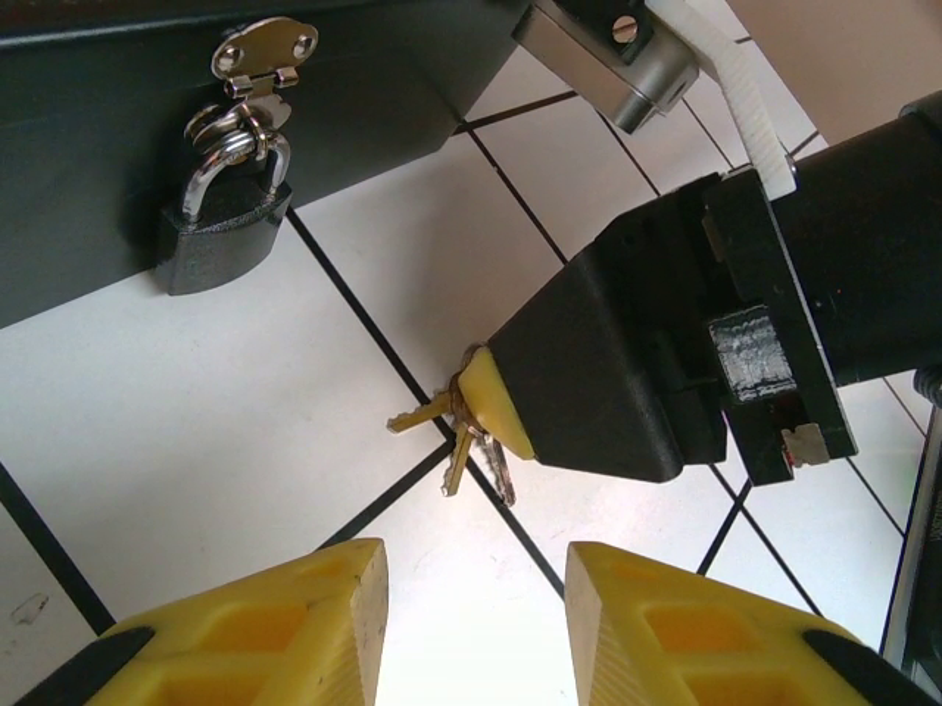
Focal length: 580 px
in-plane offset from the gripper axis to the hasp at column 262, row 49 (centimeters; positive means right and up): -4, 8
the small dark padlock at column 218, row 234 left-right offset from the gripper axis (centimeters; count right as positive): -6
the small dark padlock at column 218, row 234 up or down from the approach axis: up
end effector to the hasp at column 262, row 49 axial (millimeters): 49
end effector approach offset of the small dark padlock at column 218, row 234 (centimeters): 7
